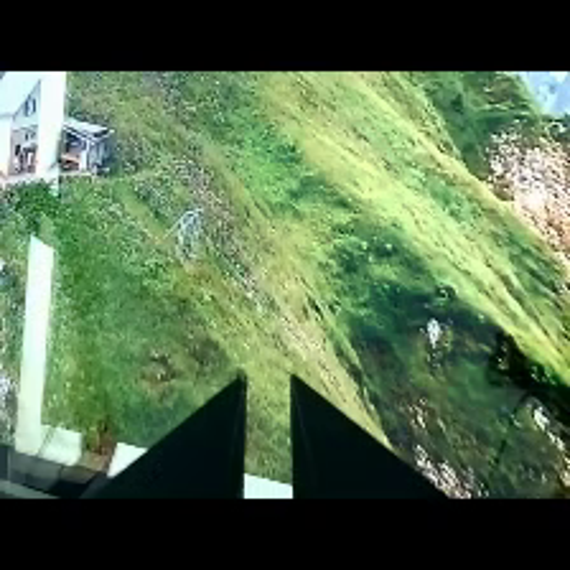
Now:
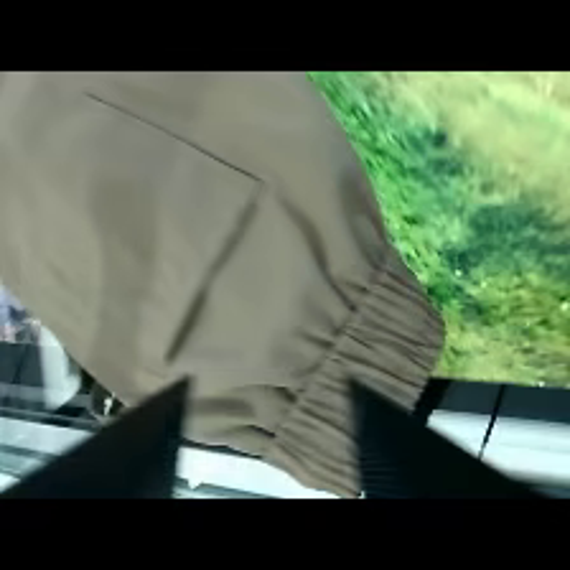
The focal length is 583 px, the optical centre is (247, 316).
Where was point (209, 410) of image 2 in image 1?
out of view
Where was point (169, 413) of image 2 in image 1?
on the gripper
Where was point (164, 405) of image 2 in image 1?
on the gripper
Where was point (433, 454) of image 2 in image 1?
on the gripper
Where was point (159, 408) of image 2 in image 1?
on the gripper
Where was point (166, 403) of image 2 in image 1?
on the gripper
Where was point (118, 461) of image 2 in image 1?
on the gripper
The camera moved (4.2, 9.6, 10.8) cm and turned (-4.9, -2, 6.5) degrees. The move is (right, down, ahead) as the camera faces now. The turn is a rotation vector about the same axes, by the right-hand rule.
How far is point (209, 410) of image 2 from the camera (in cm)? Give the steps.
In image 1: out of view, so can't triangulate
Depth: about 28.2 cm
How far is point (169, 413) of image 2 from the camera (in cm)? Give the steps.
In image 1: it moves with the camera, so can't triangulate
Depth: about 14.2 cm
